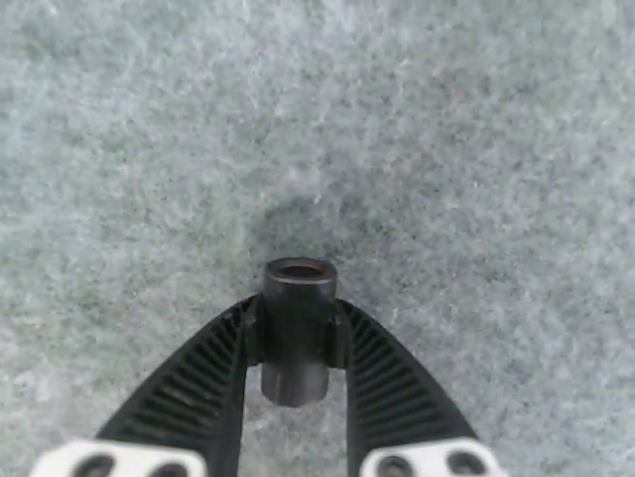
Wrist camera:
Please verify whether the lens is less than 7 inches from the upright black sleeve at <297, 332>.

Yep

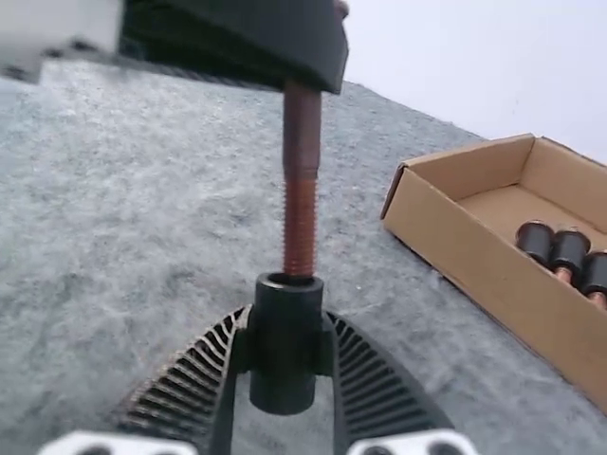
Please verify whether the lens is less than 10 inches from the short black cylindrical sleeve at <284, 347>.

Yep

